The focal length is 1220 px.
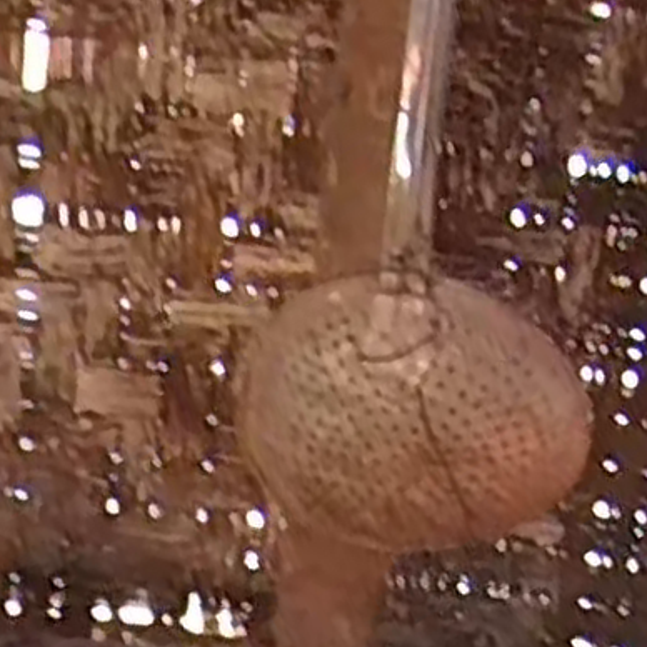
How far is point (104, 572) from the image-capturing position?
87.8 centimetres

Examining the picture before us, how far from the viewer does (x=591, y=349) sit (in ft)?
2.725

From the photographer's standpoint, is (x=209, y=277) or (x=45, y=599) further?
(x=45, y=599)

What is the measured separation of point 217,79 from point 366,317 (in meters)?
0.228

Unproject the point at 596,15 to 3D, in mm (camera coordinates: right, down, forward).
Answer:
(168, -190, 748)

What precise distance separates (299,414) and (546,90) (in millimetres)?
284

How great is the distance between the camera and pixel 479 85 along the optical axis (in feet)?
2.522

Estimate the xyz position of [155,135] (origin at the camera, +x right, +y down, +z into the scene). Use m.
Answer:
(-0.105, -0.118, 0.762)

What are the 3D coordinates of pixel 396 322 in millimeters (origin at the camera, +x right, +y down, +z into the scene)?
(36, 0, 597)

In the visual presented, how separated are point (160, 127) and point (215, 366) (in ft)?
0.554

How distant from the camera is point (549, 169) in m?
0.789

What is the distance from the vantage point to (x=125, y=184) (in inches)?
30.38

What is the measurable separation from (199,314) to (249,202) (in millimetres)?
85

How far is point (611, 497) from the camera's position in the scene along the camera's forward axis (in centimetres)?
86.4

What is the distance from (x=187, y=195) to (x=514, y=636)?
40.1 centimetres

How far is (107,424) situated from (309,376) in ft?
0.849

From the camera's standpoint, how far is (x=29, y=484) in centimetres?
85.0

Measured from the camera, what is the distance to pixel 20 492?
0.853 metres

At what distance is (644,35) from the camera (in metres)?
0.751
